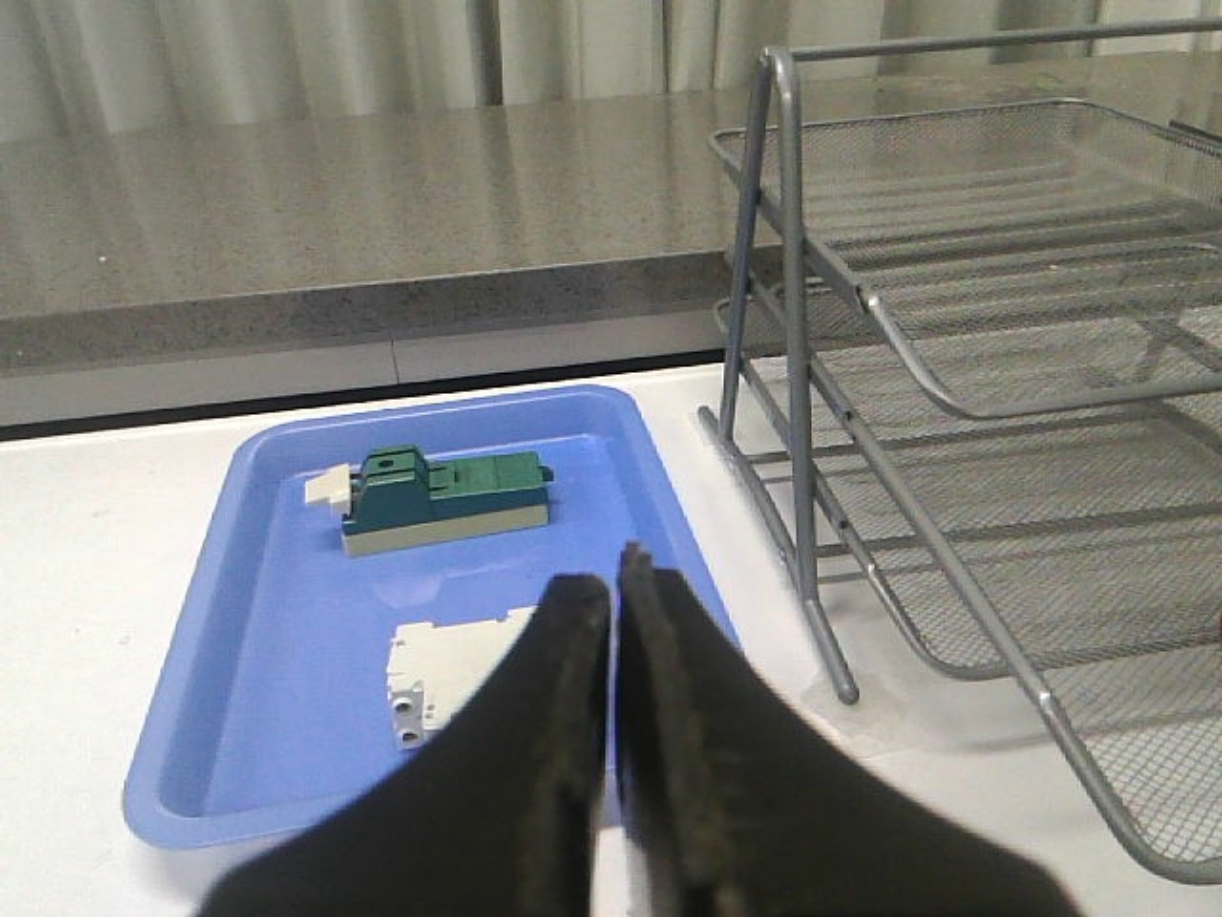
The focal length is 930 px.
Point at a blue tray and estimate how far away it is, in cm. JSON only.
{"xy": [264, 734], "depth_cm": 43.3}
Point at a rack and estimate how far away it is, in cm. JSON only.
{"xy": [1089, 463], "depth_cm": 56.6}
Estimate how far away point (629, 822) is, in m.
0.100
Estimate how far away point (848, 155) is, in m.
0.623
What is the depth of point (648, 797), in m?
0.085
